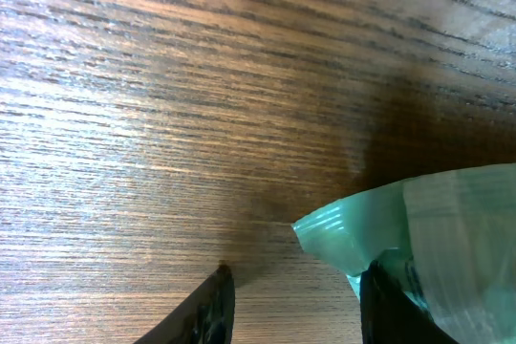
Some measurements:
Give the depth of the mint packet at 483,234 relative to the camera.
Options: 38 mm | 18 mm | 160 mm | 78 mm
-> 78 mm
Does reaching the mint packet at 483,234 mean moving the hand left or right?
Options: right | left
-> right
in the cam frame, jaws up or down toward the mint packet at 483,234
Options: up | down
-> up
